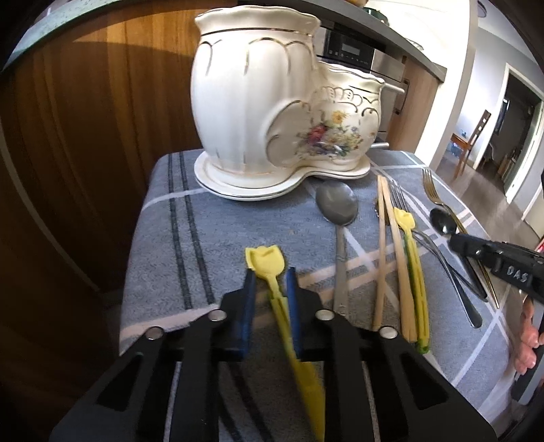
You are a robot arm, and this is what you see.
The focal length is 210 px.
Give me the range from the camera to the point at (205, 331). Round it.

7 cm.

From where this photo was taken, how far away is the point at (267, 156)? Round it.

14 cm.

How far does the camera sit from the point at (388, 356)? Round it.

5 cm.

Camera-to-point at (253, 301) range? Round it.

9 cm.

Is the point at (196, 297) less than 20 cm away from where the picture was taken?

Yep.

